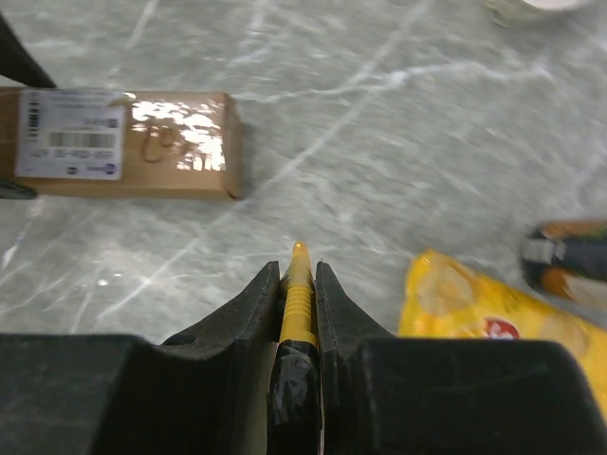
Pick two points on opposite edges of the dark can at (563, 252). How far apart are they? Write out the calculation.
Physical size ≈ 6.4 cm
Opposite edges: (563, 221), (563, 297)
Apparent size = 297 − 221 = 76 px
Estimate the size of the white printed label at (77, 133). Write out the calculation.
Physical size ≈ 7.4 cm
Opposite edges: (18, 132), (123, 135)
Apparent size = √((123 − 18)² + (135 − 132)²) = 105 px
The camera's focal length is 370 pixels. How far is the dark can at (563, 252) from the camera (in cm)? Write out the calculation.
Depth = focal length × physical size / apparent size = 370 × 6.4 / 76 = 31.2 cm
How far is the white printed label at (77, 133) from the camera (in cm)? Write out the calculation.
Depth = focal length × physical size / apparent size = 370 × 7.4 / 105 = 26.1 cm
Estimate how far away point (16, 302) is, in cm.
33.6
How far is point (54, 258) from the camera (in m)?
0.337
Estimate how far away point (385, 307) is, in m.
0.347
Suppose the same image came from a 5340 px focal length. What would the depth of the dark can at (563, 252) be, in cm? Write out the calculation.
Depth = focal length × physical size / apparent size = 5340 × 6.4 / 76 = 449.7 cm
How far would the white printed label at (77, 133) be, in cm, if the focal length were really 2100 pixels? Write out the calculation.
Depth = focal length × physical size / apparent size = 2100 × 7.4 / 105 = 148.0 cm
